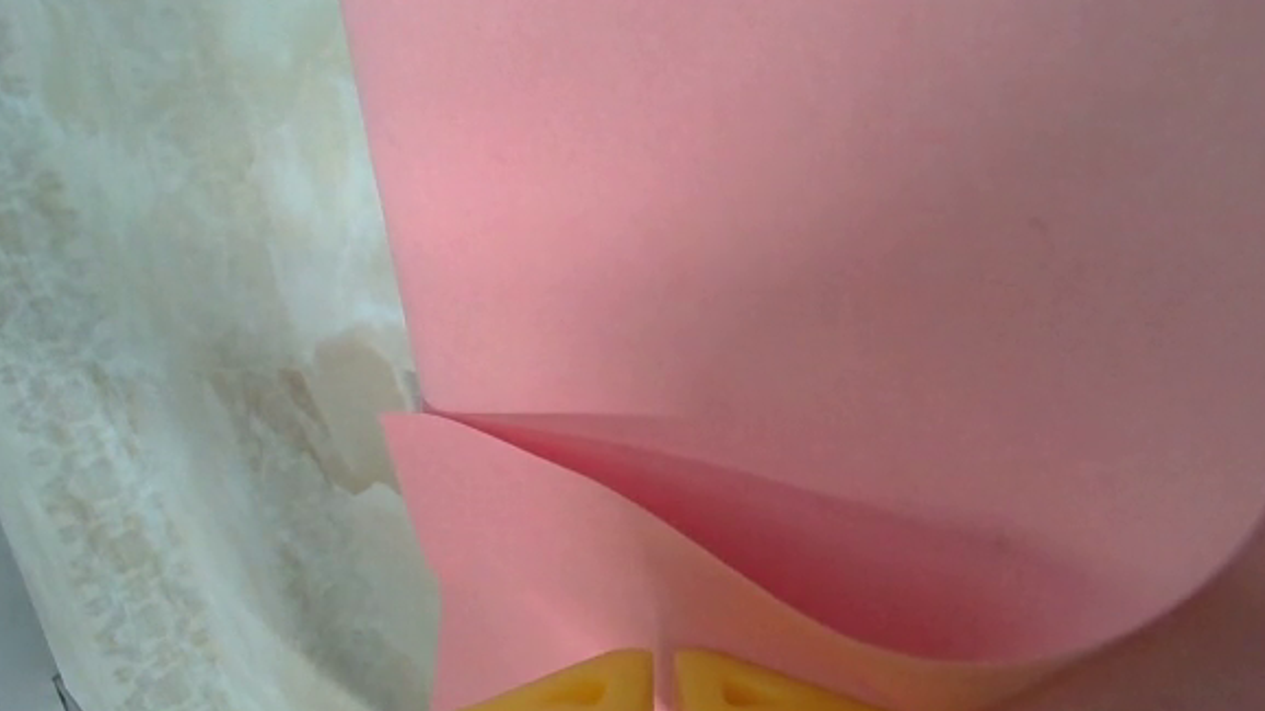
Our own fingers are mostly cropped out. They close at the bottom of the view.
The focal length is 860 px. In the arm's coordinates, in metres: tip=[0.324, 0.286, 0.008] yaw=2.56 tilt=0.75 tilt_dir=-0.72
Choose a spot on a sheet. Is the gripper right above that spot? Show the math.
Sheet: pixel (841, 224)
Where the gripper would land: (672, 688)
Gap right in the image ≈ 0.019 m
Gap up in the image ≈ 0.053 m
Image right, in the arm's axes = (cos(yaw), sin(yaw)) = (cos(2.56), sin(2.56)) = (-0.836, 0.549)
Image up, in the arm's axes = (-sin(yaw), cos(yaw)) = (-0.549, -0.836)
Move = gap right * image right + gap up * image up = 0.019 * (-0.836, 0.549) + 0.053 * (-0.549, -0.836) = (-0.045, -0.034) m
Goal = tip + move = (0.324, 0.286) + (-0.045, -0.034) = (0.279, 0.252) m
Distance to move = sqrt((-0.045)^2 + (-0.034)^2) = 0.056 m
Lined up (within 0.02 m)? 0.056 >= 0.02, so no
